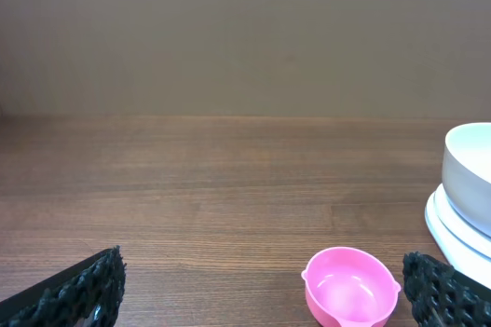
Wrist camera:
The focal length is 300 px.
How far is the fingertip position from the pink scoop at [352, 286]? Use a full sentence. Measured from the fingertips, the pink scoop at [352, 286] is 20.3 cm away.
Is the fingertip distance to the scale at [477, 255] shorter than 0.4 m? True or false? true
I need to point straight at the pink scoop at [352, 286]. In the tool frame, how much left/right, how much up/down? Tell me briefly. Move 7.2 cm right and 14.6 cm down.
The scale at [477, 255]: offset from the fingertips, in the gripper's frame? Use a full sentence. The gripper should go 19.5 cm right, 13.3 cm down and 14.4 cm forward.
